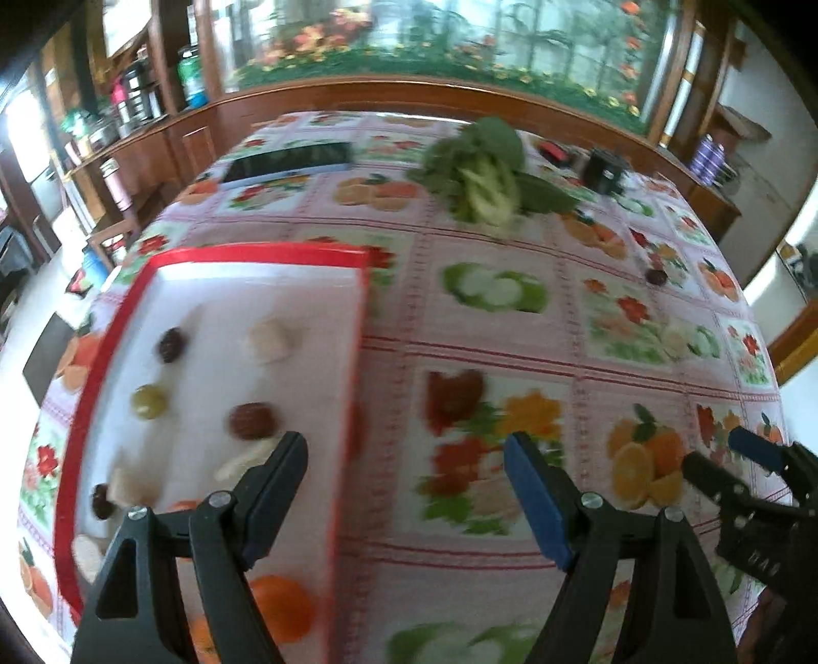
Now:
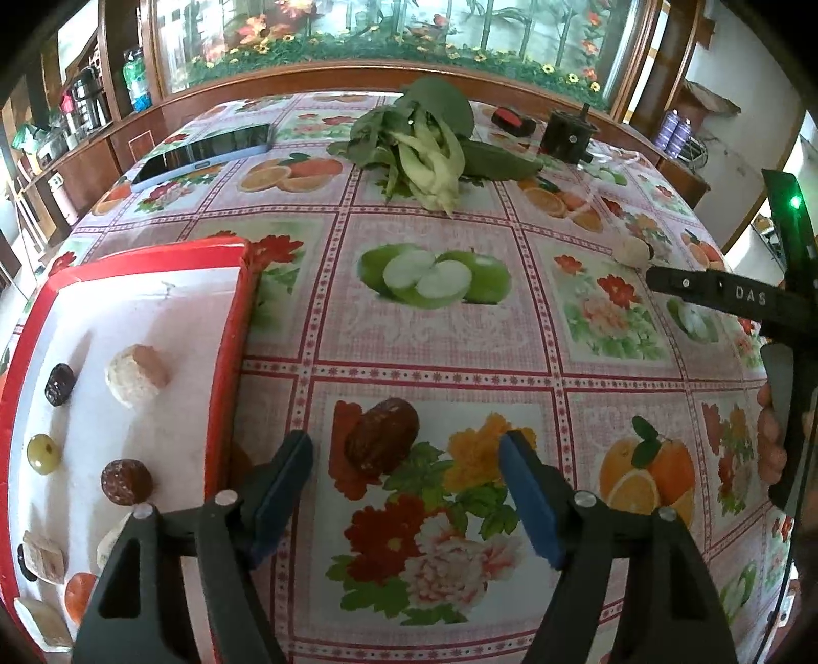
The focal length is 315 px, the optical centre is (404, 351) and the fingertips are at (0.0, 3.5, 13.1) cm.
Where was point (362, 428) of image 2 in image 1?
[443, 389]
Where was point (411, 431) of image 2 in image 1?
[477, 394]
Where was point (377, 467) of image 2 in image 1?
[452, 415]
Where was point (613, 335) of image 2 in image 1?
[625, 342]
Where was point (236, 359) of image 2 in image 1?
[358, 337]
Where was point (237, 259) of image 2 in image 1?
[354, 263]
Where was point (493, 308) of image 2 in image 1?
[536, 315]
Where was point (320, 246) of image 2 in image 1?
[408, 258]
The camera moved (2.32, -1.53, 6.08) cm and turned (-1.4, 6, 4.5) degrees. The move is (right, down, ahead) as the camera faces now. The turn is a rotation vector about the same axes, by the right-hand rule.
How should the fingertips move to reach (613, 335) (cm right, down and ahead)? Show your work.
In image 1: (625, 342)
Lens distortion: too large to triangulate
Depth ≈ 16.6 cm
Right of the camera ≈ 13.1 cm
Down from the camera ≈ -1.0 cm
Offset = (right, down, depth) - fingertips = (13.1, -1.0, 16.6) - (0.0, 3.5, 13.1) = (13.1, -4.5, 3.5) cm
Would the fingertips close on that exact spot? no
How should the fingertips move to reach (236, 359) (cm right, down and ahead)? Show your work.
In image 1: (358, 337)
Lens distortion: too large to triangulate
Depth ≈ 11.6 cm
Right of the camera ≈ -6.9 cm
Down from the camera ≈ 0.3 cm
Offset = (right, down, depth) - fingertips = (-6.9, 0.3, 11.6) - (0.0, 3.5, 13.1) = (-6.9, -3.2, -1.5) cm
Would the fingertips close on that exact spot? no
